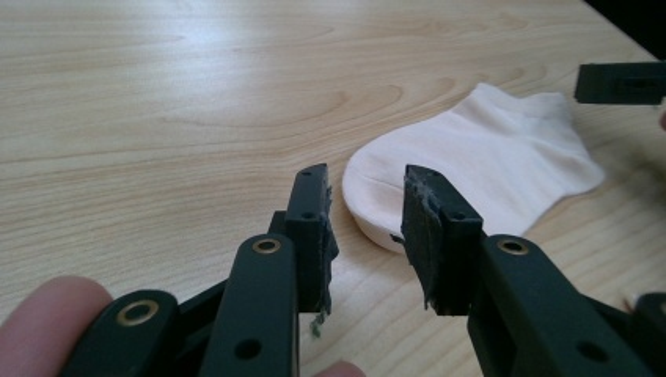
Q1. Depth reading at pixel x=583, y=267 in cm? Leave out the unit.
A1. 17.6

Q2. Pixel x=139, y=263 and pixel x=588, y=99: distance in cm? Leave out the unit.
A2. 26.0

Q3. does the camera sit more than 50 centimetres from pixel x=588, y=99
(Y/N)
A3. N

